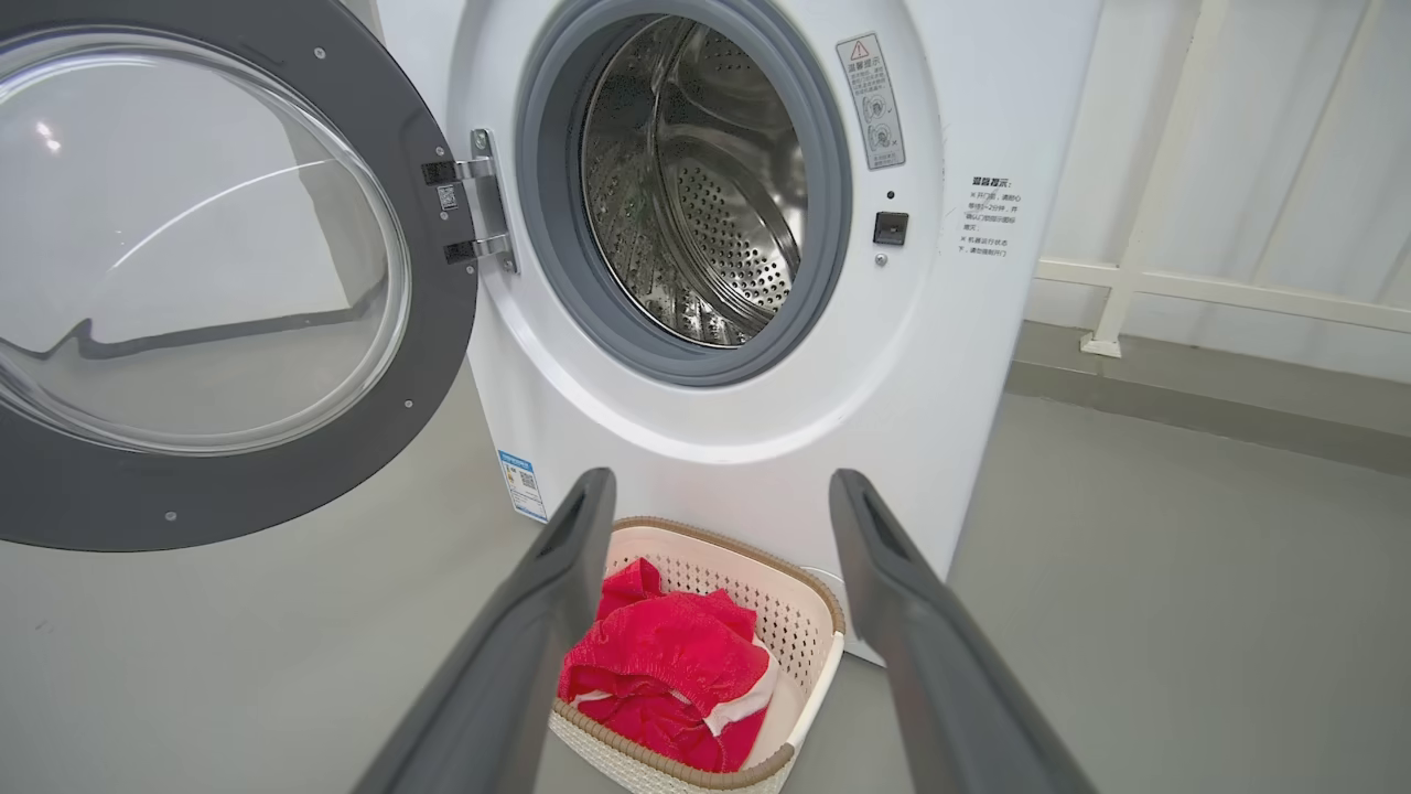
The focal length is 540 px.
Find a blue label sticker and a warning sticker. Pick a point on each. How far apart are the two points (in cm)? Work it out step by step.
Blue label sticker: at (520, 484), depth ≈ 79.2 cm
Warning sticker: at (870, 98), depth ≈ 35.8 cm
Difference across the image ≈ 47.9 cm
Depth difference = 79.2 - 35.8 = 43.4 cm
Straight-line distance = √(difference across the image² + depth difference²) = √(47.9² + 43.4²) = 64.6 cm
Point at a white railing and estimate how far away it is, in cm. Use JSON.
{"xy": [1214, 287], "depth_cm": 101.6}
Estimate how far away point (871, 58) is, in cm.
34.6
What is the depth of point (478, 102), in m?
0.52
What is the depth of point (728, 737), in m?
0.51
